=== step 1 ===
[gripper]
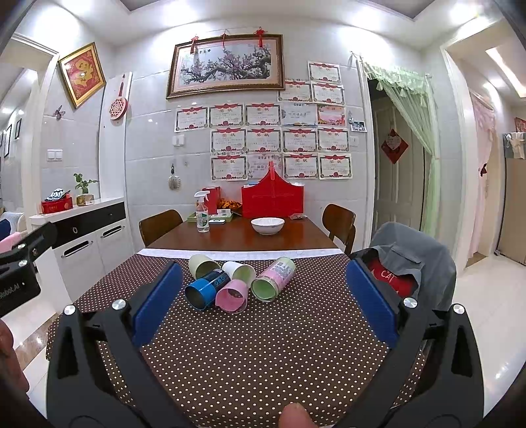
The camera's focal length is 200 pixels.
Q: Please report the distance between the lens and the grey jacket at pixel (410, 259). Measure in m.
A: Around 0.591 m.
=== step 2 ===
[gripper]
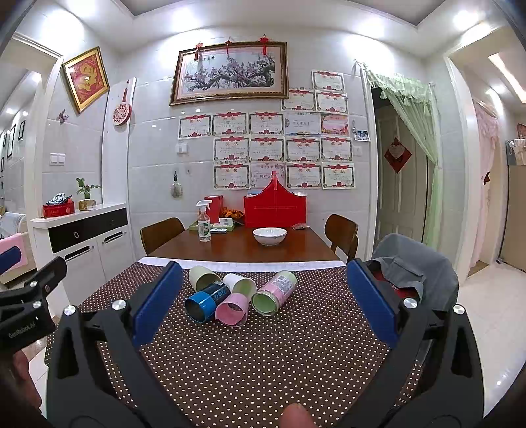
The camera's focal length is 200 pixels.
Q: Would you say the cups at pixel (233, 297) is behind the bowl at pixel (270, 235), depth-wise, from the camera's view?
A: No.
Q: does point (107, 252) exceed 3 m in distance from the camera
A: No.
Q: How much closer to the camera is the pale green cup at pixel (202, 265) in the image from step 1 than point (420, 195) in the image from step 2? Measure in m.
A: 1.212 m.
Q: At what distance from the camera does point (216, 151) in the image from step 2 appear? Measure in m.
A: Around 1.508 m.
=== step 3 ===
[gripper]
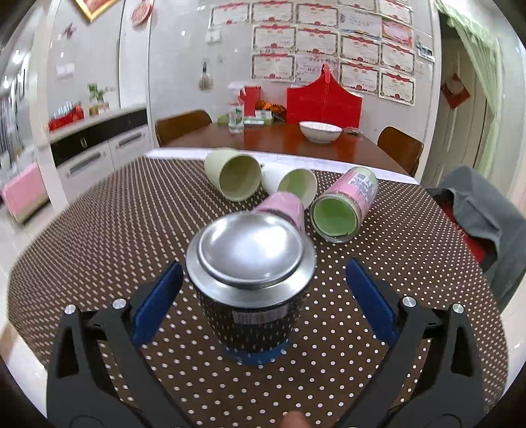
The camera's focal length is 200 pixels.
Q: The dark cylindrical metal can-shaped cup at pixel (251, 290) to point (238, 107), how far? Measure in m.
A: Around 0.824 m.
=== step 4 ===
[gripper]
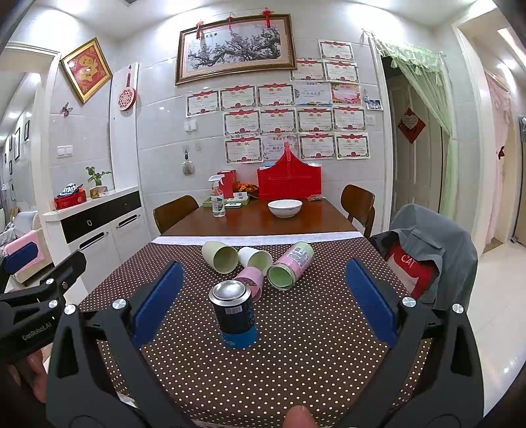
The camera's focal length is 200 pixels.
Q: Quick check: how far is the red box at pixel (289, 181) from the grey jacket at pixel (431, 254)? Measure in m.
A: Around 0.952 m.
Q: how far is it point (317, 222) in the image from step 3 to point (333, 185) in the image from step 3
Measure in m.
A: Around 0.055 m.
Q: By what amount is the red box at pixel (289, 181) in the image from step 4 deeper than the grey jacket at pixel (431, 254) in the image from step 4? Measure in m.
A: Around 0.797 m.
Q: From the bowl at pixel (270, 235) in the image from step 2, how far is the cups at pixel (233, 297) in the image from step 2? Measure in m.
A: Around 0.631 m.
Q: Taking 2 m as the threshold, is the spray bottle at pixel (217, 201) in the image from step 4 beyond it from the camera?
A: No.
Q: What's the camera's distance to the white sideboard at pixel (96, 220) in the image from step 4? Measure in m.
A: Around 1.053 m.
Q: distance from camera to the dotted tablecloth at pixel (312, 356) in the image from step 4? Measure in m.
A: Around 0.257 m.
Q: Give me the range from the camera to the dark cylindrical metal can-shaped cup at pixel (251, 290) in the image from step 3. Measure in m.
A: Around 0.076 m.
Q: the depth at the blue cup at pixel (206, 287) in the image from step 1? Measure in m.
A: Around 0.424 m.
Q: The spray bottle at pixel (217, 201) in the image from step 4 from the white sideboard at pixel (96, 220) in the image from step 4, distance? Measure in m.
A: Around 0.937 m.
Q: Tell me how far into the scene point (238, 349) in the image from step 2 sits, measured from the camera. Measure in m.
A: Around 0.327 m.
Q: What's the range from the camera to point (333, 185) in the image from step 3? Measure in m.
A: Around 0.271 m.
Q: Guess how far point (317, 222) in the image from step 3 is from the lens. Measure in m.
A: Around 0.269 m.
